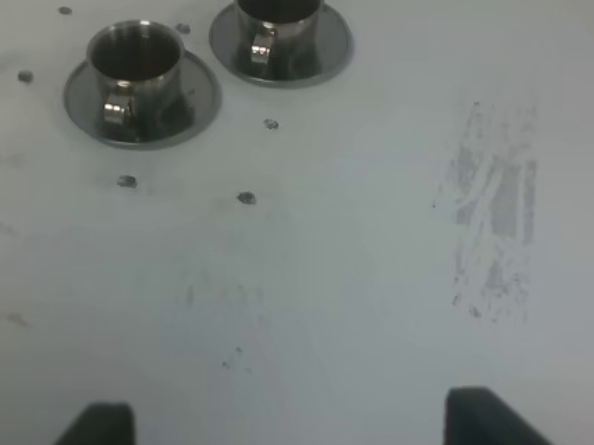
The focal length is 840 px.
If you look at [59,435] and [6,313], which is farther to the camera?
[6,313]

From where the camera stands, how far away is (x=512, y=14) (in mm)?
599

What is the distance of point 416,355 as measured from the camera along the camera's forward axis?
412 millimetres

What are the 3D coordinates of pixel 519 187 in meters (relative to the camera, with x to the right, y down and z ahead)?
(0.127, -0.020, 0.489)

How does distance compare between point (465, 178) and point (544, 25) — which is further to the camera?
point (544, 25)

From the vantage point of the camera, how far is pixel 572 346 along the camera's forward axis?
0.420 meters

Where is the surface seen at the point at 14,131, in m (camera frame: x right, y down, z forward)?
(-0.171, -0.055, 0.500)

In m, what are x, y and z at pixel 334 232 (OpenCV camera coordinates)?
(0.021, 0.006, 0.460)

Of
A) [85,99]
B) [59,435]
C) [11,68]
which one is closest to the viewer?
[59,435]

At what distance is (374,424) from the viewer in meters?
0.387

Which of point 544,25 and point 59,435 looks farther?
point 544,25

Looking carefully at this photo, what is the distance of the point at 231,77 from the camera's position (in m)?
0.541

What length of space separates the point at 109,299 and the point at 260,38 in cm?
19.9

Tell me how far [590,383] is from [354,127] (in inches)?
7.93

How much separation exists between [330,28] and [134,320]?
25.4 cm

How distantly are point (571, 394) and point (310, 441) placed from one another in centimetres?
12.5

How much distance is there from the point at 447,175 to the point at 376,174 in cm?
4.1

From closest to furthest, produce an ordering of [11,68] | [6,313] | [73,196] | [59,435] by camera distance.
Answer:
[59,435] → [6,313] → [73,196] → [11,68]

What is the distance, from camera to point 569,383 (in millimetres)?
407

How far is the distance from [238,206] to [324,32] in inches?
6.04

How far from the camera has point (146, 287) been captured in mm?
429

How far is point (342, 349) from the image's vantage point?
412mm

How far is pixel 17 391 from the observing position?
387mm
